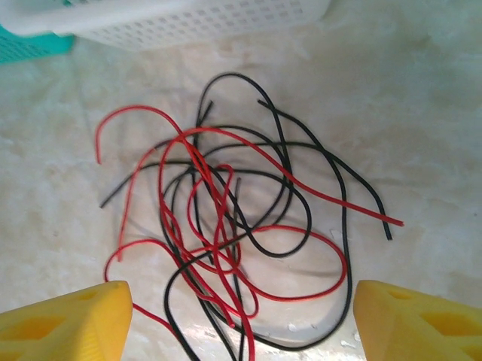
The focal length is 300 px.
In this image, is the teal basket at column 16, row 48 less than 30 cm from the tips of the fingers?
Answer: Nope
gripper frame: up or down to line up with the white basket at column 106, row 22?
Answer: Up
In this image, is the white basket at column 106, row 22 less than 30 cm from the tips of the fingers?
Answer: Yep
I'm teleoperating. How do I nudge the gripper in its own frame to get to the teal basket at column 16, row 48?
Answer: 22.8 cm left, 6.7 cm up, 26.1 cm forward
